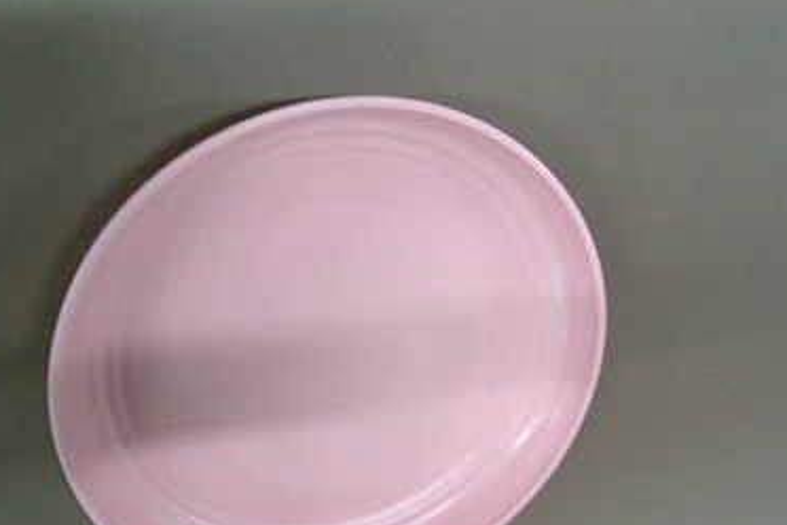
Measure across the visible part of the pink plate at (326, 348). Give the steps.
Physical size ~ 19.4 cm
Edges: (68, 481), (585, 223)
Apparent size = sqrt((585 - 68)**2 + (481 - 223)**2) = 578 px
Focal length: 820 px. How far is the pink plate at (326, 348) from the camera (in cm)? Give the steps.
Depth = focal length * physical size / apparent size = 820 * 19.4 / 578 = 27.5 cm
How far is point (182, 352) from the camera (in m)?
0.282
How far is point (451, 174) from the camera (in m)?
0.282
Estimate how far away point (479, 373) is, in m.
0.330
